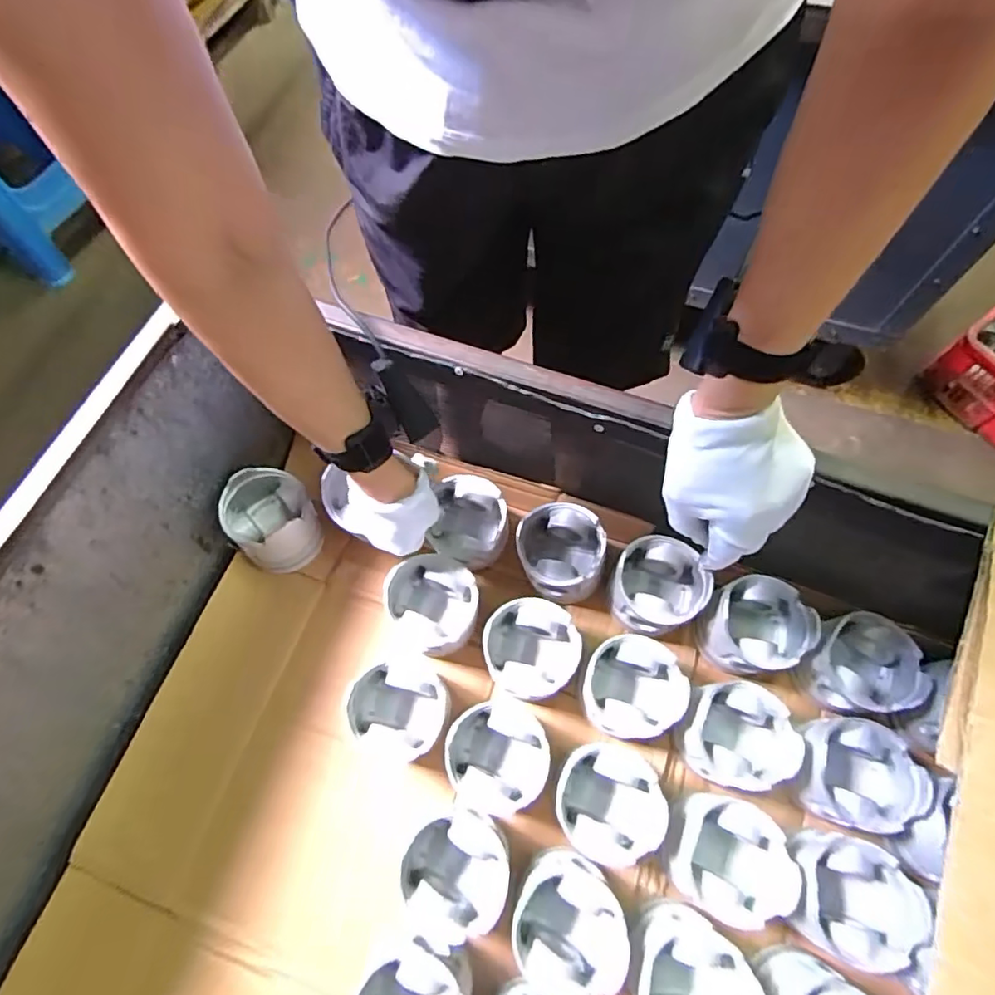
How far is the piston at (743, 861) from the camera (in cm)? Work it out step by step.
Endpoints: (735, 798), (735, 929)
Physical span ≈ 11.8 cm
Apparent span = 929 - 798 = 131 px
Focal length ≈ 550 px
Depth = focal length * physical span / apparent span = 550 * 11.8 / 131 = 49.5 cm
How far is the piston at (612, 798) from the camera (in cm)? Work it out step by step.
Endpoints: (612, 742), (612, 869)
Physical span ≈ 11.9 cm
Apparent span = 869 - 742 = 127 px
Depth = focal length * physical span / apparent span = 550 * 11.9 / 127 = 51.5 cm
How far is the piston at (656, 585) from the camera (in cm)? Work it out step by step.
Endpoints: (609, 585), (714, 585)
Physical span ≈ 11.2 cm
Apparent span = 714 - 609 = 105 px
Depth = focal length * physical span / apparent span = 550 * 11.2 / 105 = 58.7 cm
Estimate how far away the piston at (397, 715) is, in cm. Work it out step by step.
Endpoints: (398, 655), (398, 762)
Physical span ≈ 10.7 cm
Apparent span = 762 - 655 = 107 px
Depth = focal length * physical span / apparent span = 550 * 10.7 / 107 = 55.0 cm
